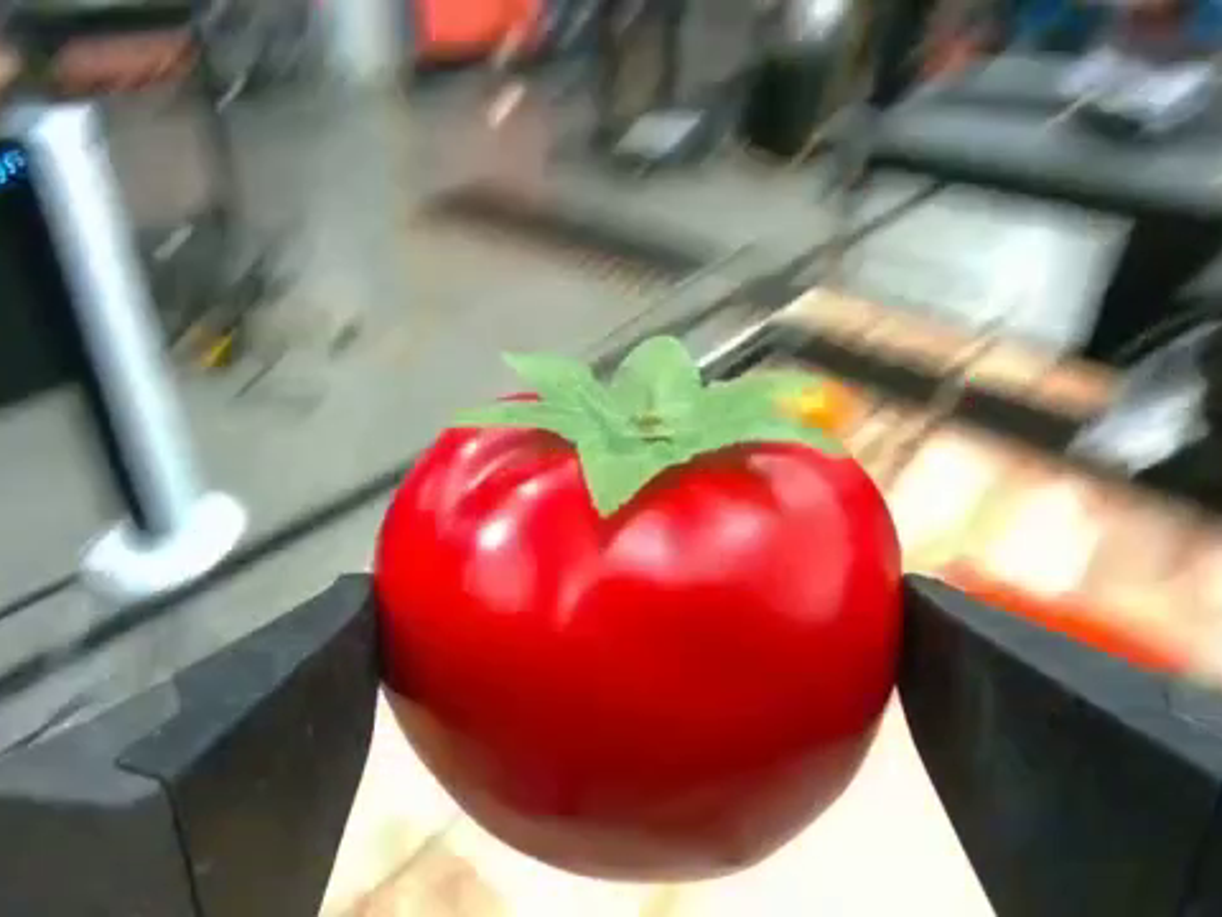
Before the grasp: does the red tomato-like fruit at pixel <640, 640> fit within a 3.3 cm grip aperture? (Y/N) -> N
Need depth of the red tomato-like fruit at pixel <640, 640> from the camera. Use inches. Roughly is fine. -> 3
